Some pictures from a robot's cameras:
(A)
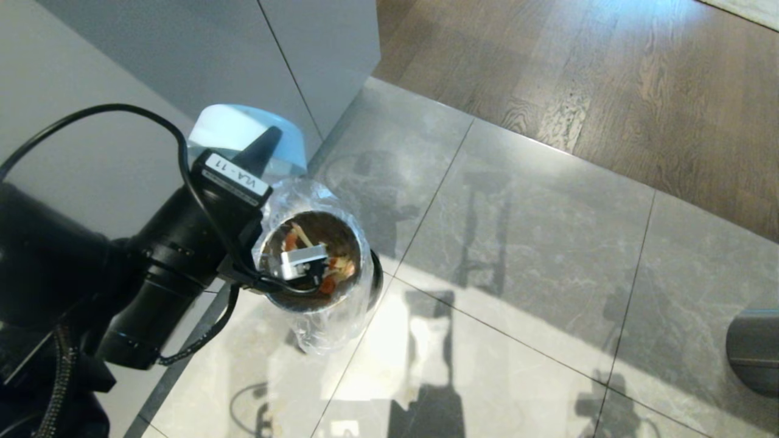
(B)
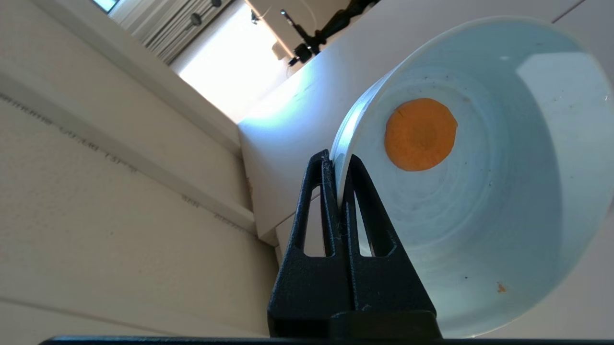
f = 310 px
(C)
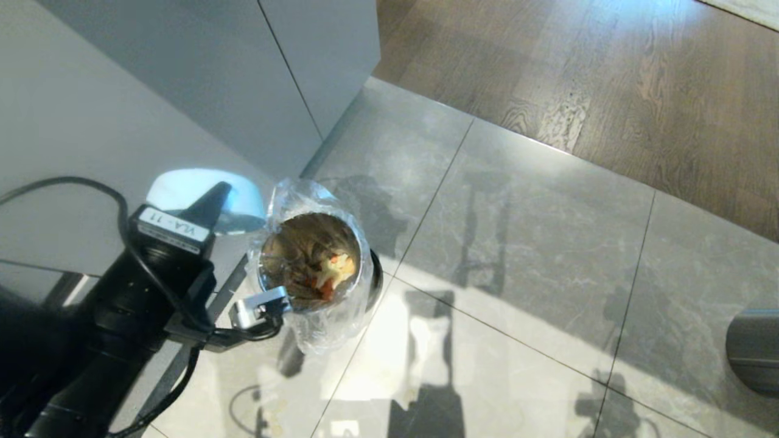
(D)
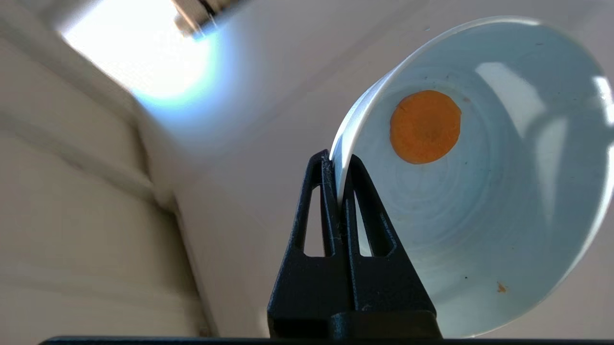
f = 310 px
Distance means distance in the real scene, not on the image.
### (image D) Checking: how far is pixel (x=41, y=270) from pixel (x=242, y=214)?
20.7 cm

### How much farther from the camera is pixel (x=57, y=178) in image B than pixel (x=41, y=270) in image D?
3.9 cm

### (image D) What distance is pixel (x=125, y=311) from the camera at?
30.0 cm

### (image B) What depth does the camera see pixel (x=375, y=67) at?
55.6 cm

